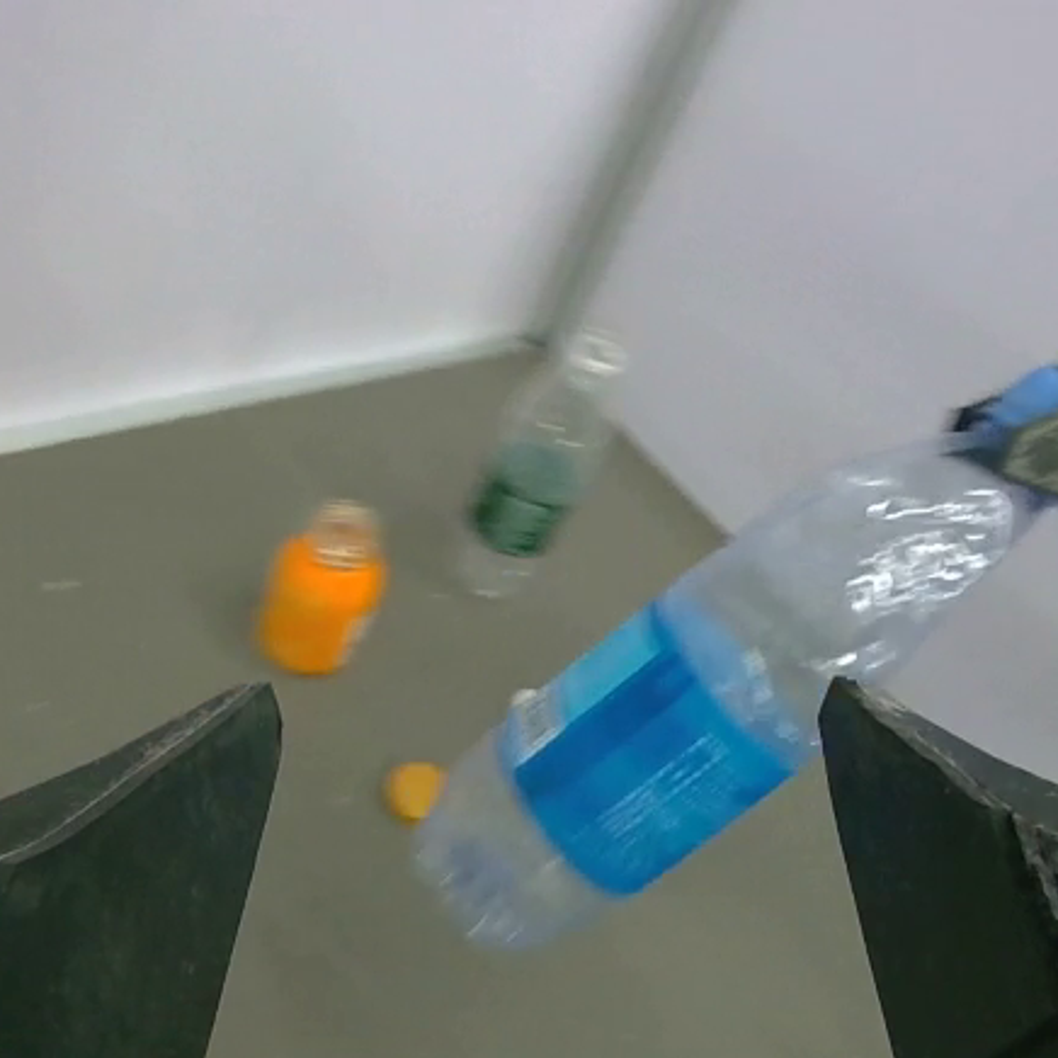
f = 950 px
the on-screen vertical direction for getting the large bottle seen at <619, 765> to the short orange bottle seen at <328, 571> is up
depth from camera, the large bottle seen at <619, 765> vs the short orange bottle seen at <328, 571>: closer
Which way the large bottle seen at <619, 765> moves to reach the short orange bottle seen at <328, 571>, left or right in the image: left.
